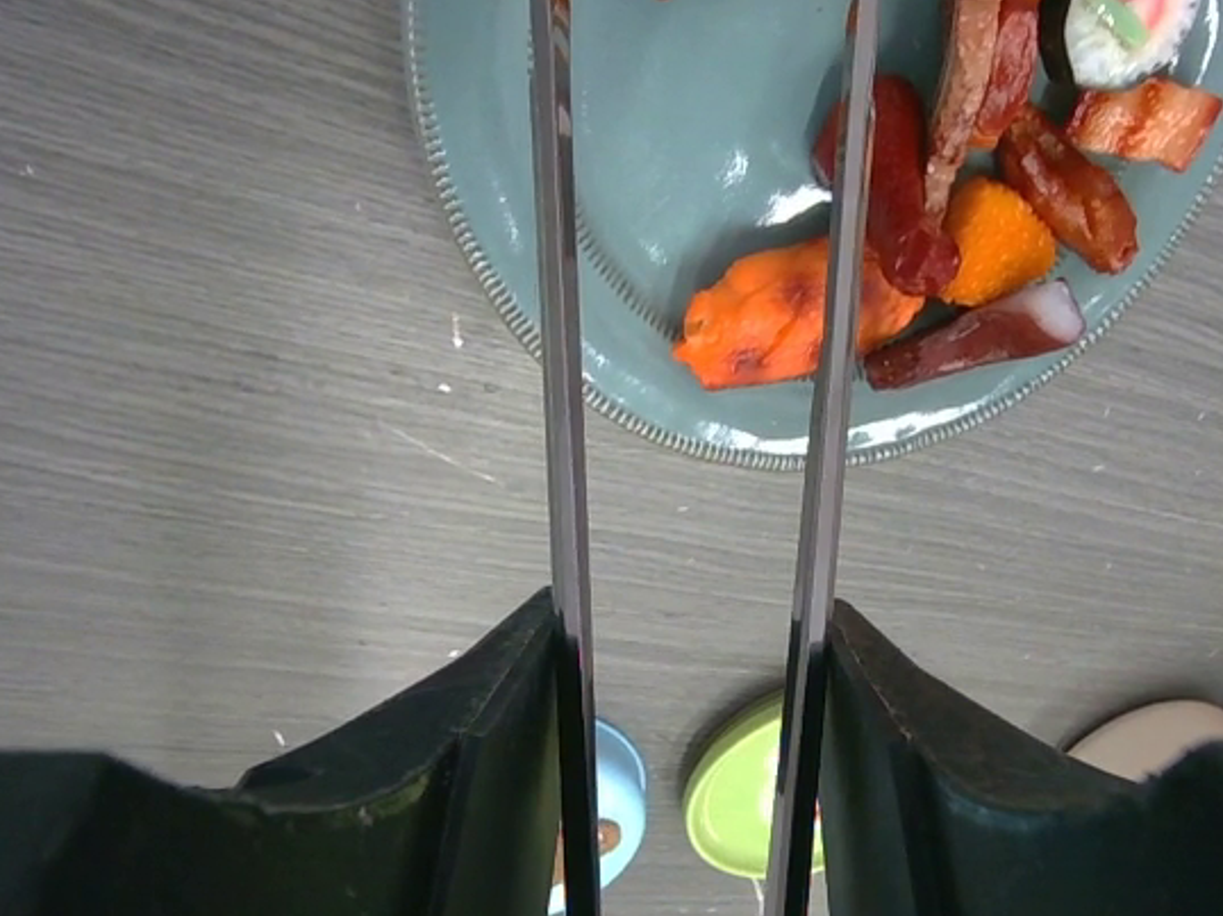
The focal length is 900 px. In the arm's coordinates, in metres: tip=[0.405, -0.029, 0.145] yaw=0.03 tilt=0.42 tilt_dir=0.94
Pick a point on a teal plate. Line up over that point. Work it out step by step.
Teal plate: at (703, 87)
Where the gripper would land: (587, 362)
Error right in the image ≈ 0.033 m
Error up in the image ≈ 0.066 m
Image right, in the arm's axes = (cos(yaw), sin(yaw)) = (cos(0.03), sin(0.03)) = (1.000, 0.030)
Image up, in the arm's axes = (-sin(yaw), cos(yaw)) = (-0.030, 1.000)
Move = error right × image right + error up × image up = 0.033 × (1.000, 0.030) + 0.066 × (-0.030, 1.000) = (0.031, 0.067) m
Target = tip + move = (0.405, -0.029) + (0.031, 0.067) = (0.436, 0.038) m
Length of the move = √(0.031² + 0.067²) = 0.074 m
Lined up to begin with (within 0.02 m)? 0.074 ≥ 0.02, so no
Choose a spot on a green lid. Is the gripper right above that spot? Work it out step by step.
Green lid: at (733, 785)
Where the gripper would land: (587, 362)
Error right in the image ≈ 0.051 m
Error up in the image ≈ -0.198 m
Image right, in the arm's axes = (cos(yaw), sin(yaw)) = (cos(0.03), sin(0.03)) = (1.000, 0.030)
Image up, in the arm's axes = (-sin(yaw), cos(yaw)) = (-0.030, 1.000)
Move = error right × image right + error up × image up = 0.051 × (1.000, 0.030) + (-0.198) × (-0.030, 1.000) = (0.057, -0.196) m
Target = tip + move = (0.405, -0.029) + (0.057, -0.196) = (0.462, -0.225) m
Length of the move = √(0.057² + (-0.196)²) = 0.204 m
Lined up (within 0.02 m)? 0.204 ≥ 0.02, so no
